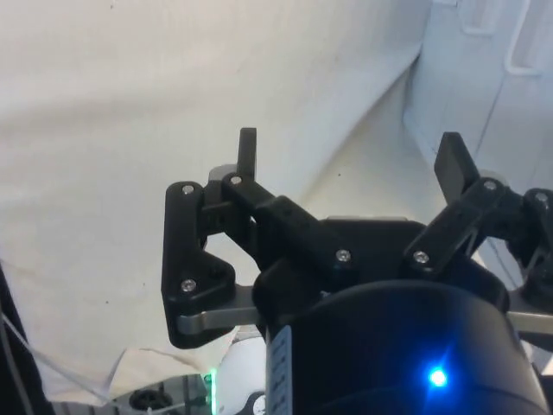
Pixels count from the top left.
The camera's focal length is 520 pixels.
(1) What distance is the surface at x=137, y=363 from the camera at?
A. 0.816 m
B. 1.498 m
Solution: A. 0.816 m
(2) Can you estimate how far the surface at x=76, y=358 is from the drawer fronts near x=484, y=86?
A. 0.324 m
B. 0.684 m
Solution: B. 0.684 m
(3) closer one? the drawer fronts near x=484, y=86 / the surface at x=76, y=358
A. the drawer fronts near x=484, y=86
B. the surface at x=76, y=358
Solution: A. the drawer fronts near x=484, y=86
(4) How far into the scene is the surface at x=232, y=115, counting from the camera?
A. 1.224 m
B. 0.274 m
C. 0.579 m
D. 2.586 m
Solution: C. 0.579 m
(5) Say the depth of the surface at x=389, y=17.
A. 0.927 m
B. 1.626 m
C. 0.528 m
D. 0.301 m
Solution: C. 0.528 m
(6) How far is the surface at x=232, y=115 located from the surface at x=389, y=17?
A. 0.190 m
B. 0.323 m
Solution: A. 0.190 m
(7) From the surface at x=7, y=212, how far is the surface at x=137, y=363?
A. 0.316 m
B. 0.622 m
Solution: A. 0.316 m
(8) What's the depth of the surface at x=7, y=212 in this frame?
A. 0.629 m
B. 1.364 m
C. 2.960 m
D. 6.421 m
Solution: A. 0.629 m
